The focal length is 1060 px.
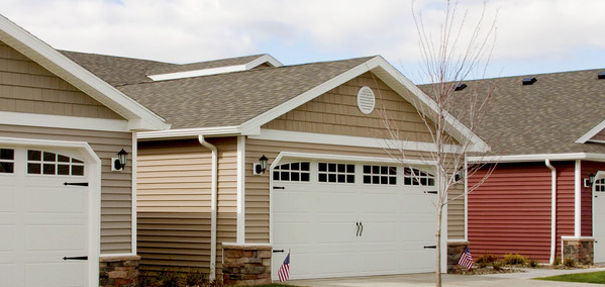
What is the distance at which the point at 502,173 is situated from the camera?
2656 cm

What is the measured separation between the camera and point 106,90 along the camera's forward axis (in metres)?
16.1

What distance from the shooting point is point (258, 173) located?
18.7 m

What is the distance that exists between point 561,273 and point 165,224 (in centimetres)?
863

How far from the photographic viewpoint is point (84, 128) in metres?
16.2

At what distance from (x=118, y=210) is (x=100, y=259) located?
0.81 metres

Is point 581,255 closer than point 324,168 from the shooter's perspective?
No

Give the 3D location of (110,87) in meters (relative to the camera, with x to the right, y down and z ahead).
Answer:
(-2.95, -0.86, 16.20)

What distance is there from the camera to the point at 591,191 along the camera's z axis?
1002 inches

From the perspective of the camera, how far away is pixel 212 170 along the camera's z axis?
18.9 m

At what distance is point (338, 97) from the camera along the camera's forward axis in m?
20.2

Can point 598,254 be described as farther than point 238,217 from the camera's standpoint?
Yes

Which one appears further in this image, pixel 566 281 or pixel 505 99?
pixel 505 99

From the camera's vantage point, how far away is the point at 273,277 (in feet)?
62.0

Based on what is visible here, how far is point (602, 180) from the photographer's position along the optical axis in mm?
26001

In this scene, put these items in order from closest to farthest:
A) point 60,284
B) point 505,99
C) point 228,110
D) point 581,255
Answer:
point 60,284 < point 228,110 < point 581,255 < point 505,99

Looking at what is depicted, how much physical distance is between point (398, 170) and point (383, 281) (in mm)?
2894

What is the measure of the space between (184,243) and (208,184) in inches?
48.8

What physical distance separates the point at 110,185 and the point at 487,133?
1362cm

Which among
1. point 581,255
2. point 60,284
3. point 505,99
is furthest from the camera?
point 505,99

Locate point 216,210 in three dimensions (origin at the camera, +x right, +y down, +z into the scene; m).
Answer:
(-1.53, 1.20, 18.83)

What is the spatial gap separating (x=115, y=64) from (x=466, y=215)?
425 inches

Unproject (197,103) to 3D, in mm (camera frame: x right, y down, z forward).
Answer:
(-2045, -777, 20512)
